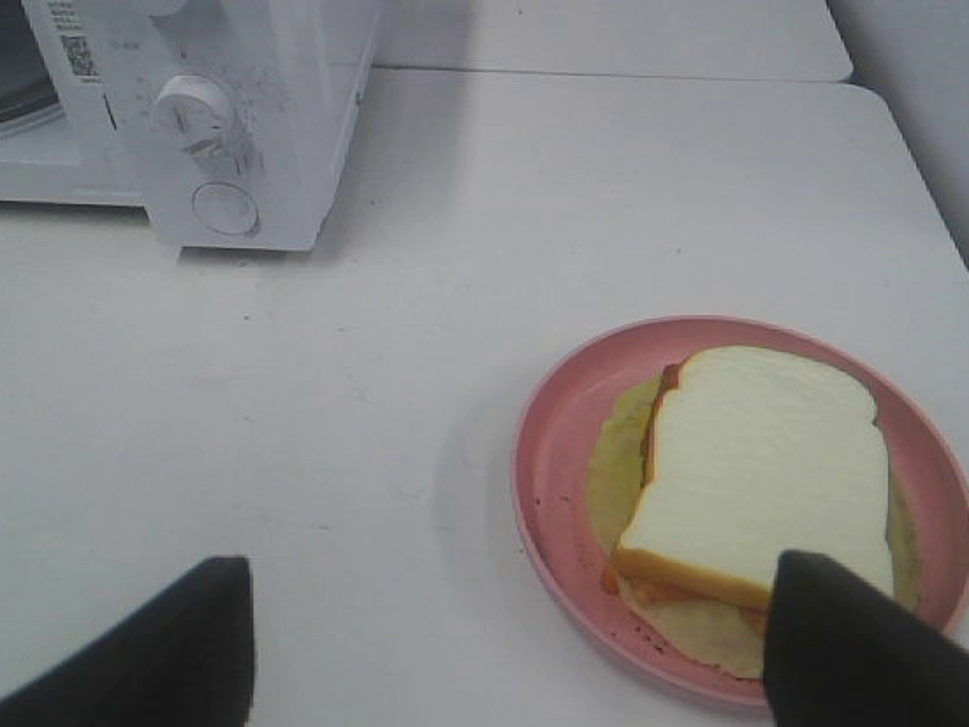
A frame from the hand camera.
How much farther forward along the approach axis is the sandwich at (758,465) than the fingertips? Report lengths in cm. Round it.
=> 24 cm
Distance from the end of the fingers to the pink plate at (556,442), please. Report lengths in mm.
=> 319 mm
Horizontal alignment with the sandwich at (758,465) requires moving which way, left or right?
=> right
